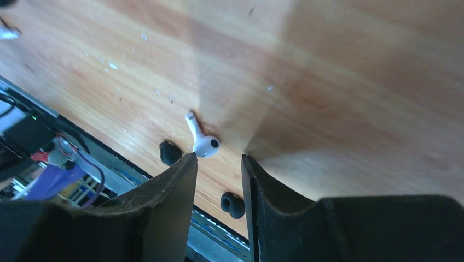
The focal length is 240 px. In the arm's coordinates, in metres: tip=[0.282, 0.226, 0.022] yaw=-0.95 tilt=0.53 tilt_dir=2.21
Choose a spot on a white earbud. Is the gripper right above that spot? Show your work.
White earbud: at (207, 144)
Spot straight below the gripper: (227, 148)
Offset right in the image ≈ -0.010 m
Offset up in the image ≈ 0.006 m
Image right, in the arm's axes = (cos(yaw), sin(yaw)) = (cos(-0.95), sin(-0.95)) = (0.582, -0.813)
Image up, in the arm's axes = (-sin(yaw), cos(yaw)) = (0.813, 0.582)
Move = offset right · image right + offset up · image up = -0.010 · (0.582, -0.813) + 0.006 · (0.813, 0.582) = (-0.001, 0.012) m
Target = tip + move = (0.282, 0.226) + (-0.001, 0.012) = (0.281, 0.238) m
Length of the move = √((-0.001)² + 0.012²) = 0.012 m
Lined up (within 0.02 m)? 0.012 < 0.02, so yes
